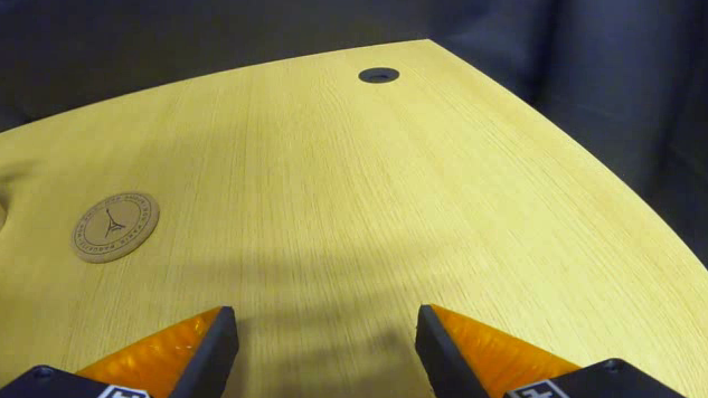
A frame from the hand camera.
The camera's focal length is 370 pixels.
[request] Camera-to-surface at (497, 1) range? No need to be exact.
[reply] About 19 in from the camera.
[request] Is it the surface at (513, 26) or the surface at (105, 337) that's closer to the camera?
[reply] The surface at (105, 337), I think.
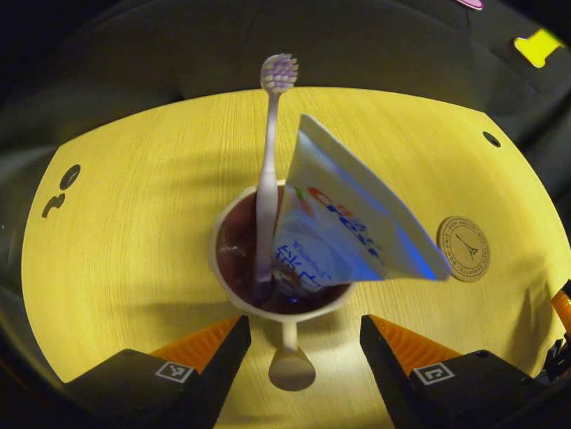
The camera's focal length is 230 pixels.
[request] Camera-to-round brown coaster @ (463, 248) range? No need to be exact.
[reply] About 8 in from the camera.
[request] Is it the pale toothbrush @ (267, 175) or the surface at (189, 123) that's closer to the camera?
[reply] The pale toothbrush @ (267, 175), I think.
